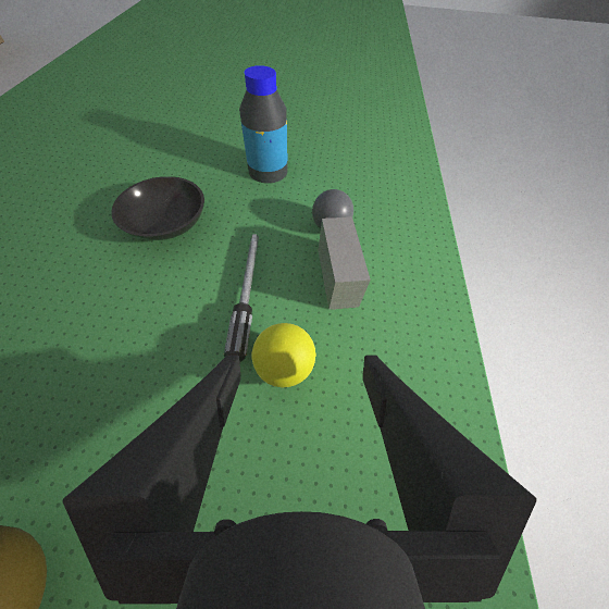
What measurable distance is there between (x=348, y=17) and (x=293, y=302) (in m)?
0.821

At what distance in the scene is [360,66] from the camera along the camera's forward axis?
0.522 metres

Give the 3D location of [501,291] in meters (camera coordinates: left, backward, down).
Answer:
(-0.806, -1.114, -0.051)

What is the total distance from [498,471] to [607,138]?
9.165 ft

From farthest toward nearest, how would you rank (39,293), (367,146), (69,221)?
1. (367,146)
2. (69,221)
3. (39,293)

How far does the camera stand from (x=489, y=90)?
206.1 centimetres

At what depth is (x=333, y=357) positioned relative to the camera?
0.225 m

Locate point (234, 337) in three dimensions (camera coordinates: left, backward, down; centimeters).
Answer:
(5.5, -21.2, 2.6)

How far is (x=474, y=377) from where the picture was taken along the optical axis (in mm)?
221

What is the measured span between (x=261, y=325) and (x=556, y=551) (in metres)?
1.034

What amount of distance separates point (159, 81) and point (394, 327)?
21.95 inches

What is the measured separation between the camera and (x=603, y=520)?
2.426 ft

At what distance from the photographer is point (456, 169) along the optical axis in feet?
5.031

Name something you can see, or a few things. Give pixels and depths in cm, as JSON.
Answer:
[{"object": "screwdriver", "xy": [243, 310], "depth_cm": 22.5}, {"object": "bowl", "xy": [159, 208], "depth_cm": 30.0}, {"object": "block", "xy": [342, 263], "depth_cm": 22.0}, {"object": "ball", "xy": [283, 355], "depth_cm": 17.7}, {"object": "bottle", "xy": [264, 125], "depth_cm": 27.8}]

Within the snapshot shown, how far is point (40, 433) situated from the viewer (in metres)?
0.189

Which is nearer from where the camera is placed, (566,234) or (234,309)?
(234,309)

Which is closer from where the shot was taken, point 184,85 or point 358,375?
point 358,375

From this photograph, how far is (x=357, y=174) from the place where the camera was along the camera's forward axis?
351mm
